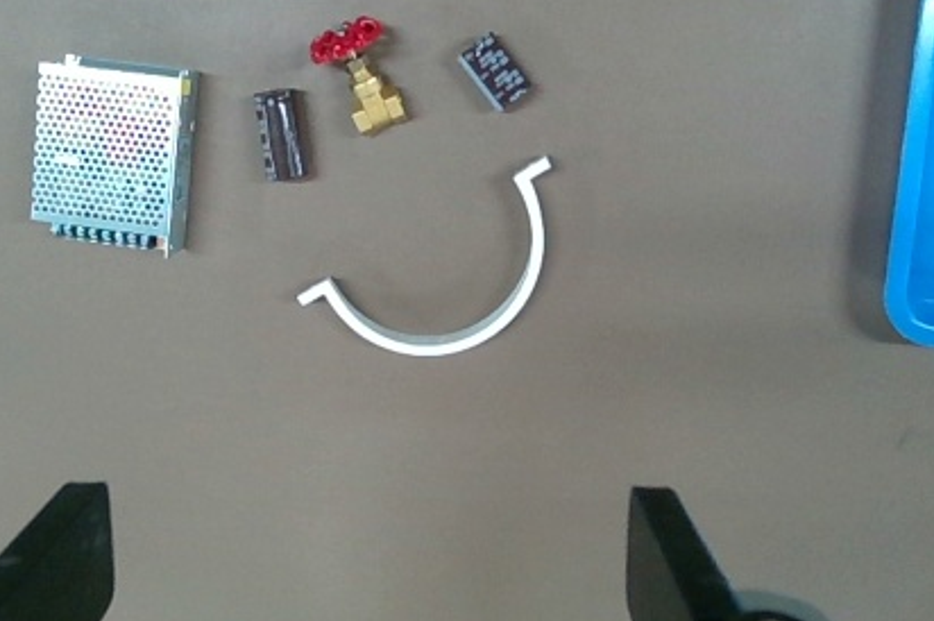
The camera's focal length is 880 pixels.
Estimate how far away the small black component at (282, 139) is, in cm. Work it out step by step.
Physical span ~ 6.2 cm
Opposite edges: (275, 89), (288, 179)
Apparent span = sqrt((288 - 275)**2 + (179 - 89)**2) = 91 px
Distance from the camera = focal length * physical span / apparent span = 880 * 6.2 / 91 = 60.0 cm
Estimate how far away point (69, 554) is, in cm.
13.3
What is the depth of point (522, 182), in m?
0.598
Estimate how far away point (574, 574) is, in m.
0.656
